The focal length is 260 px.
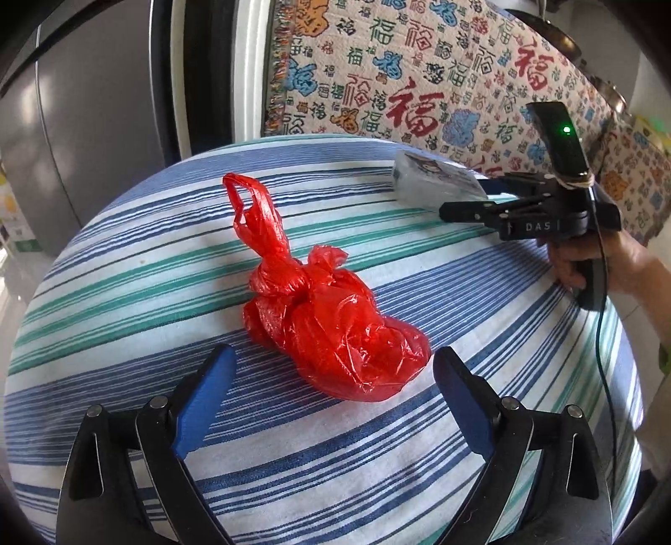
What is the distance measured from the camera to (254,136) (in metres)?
0.442

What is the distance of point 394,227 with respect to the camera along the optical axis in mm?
195

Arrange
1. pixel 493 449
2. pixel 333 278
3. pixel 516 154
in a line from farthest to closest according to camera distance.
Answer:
1. pixel 516 154
2. pixel 333 278
3. pixel 493 449

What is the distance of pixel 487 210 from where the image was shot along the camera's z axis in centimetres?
17.3

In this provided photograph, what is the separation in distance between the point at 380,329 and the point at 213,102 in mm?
471

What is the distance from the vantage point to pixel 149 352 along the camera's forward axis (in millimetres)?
105

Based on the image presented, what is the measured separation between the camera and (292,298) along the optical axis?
4.11 inches

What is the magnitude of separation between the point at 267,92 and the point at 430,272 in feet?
1.493

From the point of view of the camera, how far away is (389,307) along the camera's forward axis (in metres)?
0.147

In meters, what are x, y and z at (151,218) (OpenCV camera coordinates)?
(-0.141, -0.047, 0.161)

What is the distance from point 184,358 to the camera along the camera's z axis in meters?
0.109

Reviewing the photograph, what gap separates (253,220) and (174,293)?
0.063 meters

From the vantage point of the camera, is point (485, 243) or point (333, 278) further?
point (485, 243)

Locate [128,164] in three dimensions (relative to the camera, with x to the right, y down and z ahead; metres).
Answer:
(-0.458, -0.254, 0.401)

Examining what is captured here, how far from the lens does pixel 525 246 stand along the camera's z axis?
22.5 cm

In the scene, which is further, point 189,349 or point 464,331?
point 464,331

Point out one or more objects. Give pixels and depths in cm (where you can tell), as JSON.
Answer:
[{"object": "grey refrigerator", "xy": [84, 126]}, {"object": "knotted red plastic bag", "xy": [331, 323], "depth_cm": 9.3}, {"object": "striped tablecloth", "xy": [126, 268], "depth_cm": 13.1}]

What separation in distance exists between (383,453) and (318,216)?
0.521 feet
